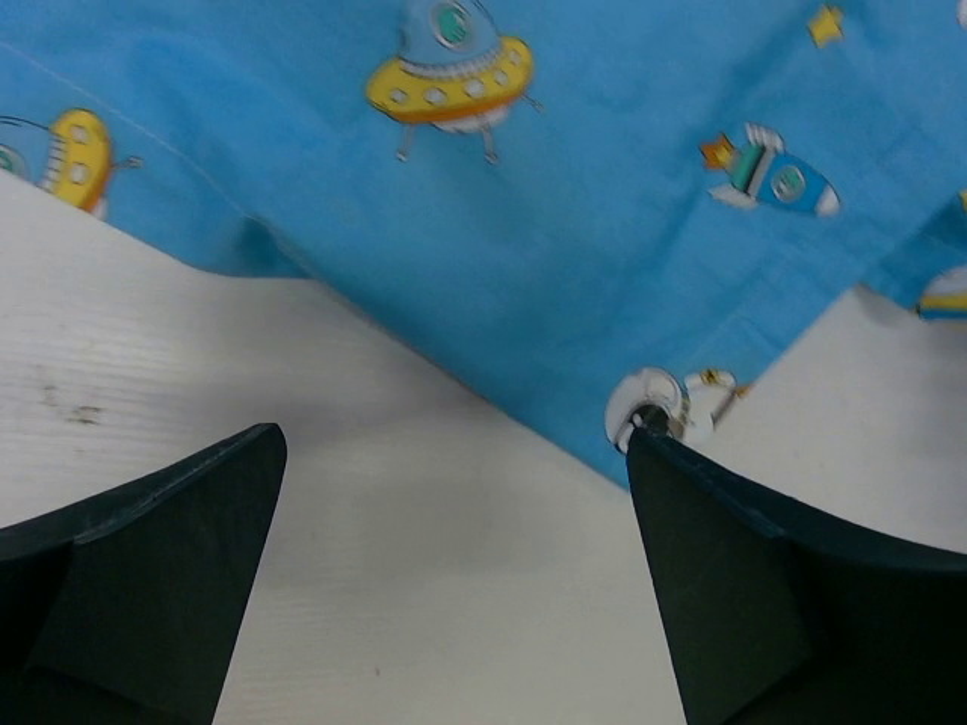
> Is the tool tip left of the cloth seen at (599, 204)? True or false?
True
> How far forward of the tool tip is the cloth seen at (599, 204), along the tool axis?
The cloth seen at (599, 204) is 10.3 cm ahead.
